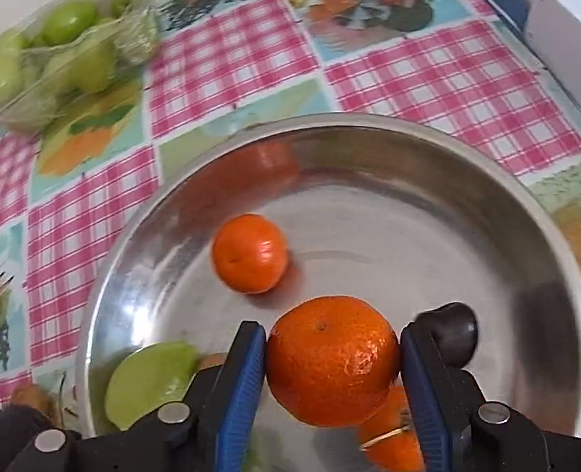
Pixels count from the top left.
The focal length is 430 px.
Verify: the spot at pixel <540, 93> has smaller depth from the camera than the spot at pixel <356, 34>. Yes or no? Yes.
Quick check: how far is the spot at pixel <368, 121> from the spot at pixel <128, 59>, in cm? 21.5cm.
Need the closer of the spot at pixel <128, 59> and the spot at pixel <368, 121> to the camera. The spot at pixel <368, 121>.
